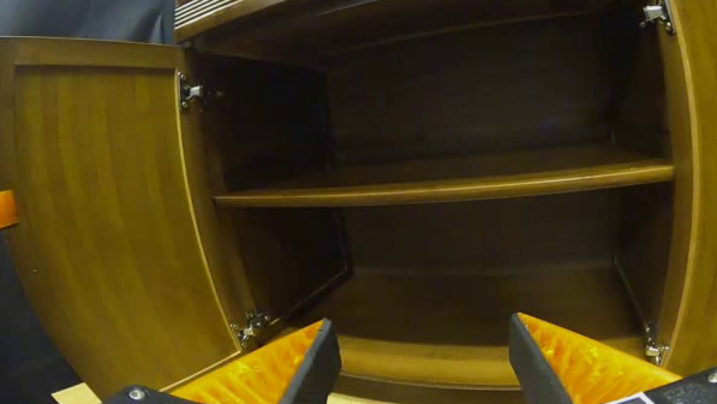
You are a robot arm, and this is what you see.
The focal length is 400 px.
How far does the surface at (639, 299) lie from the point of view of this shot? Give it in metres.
0.423 metres

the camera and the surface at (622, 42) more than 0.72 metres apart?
no

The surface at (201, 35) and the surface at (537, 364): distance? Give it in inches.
21.2 inches

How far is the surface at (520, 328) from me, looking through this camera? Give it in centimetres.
14.1 centimetres

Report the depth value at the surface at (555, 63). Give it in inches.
23.3 inches

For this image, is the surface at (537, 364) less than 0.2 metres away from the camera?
yes

